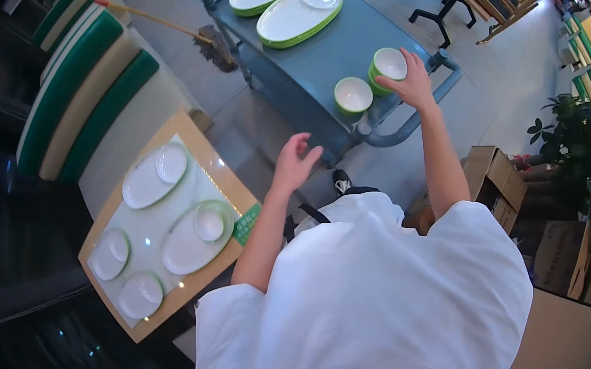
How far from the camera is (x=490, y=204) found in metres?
0.802

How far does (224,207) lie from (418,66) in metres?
0.704

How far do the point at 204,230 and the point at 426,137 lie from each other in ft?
2.231

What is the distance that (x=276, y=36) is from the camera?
621 mm

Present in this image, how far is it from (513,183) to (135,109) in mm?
2139

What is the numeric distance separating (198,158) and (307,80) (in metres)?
0.467

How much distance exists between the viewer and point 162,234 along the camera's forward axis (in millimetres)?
724

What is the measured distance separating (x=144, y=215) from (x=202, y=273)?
1.066ft

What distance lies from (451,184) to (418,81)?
22.0cm

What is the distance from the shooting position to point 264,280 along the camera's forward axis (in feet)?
1.240

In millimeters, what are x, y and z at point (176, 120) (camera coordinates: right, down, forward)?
(-468, -249, 775)

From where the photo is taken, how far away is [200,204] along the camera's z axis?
747 millimetres

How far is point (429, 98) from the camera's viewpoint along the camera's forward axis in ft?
1.210

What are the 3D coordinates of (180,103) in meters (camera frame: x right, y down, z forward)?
(-0.631, -0.435, 1.055)

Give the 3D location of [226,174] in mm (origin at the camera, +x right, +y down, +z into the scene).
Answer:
(-245, -33, 776)

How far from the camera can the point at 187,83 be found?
1613 millimetres

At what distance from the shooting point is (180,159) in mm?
748

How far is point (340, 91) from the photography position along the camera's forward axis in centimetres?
58.1
